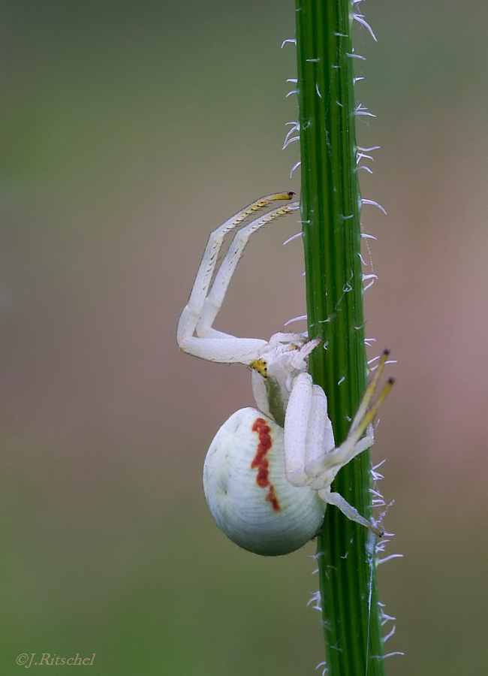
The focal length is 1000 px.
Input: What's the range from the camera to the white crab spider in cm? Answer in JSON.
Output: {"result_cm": 4.8}
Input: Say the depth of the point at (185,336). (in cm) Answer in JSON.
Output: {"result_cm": 5.1}
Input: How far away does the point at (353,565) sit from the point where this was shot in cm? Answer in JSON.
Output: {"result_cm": 4.3}
